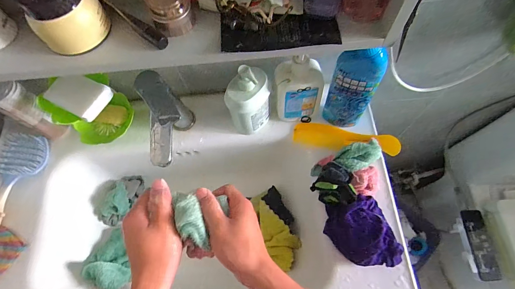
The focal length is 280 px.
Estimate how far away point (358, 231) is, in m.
0.45
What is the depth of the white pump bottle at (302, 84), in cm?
53.0
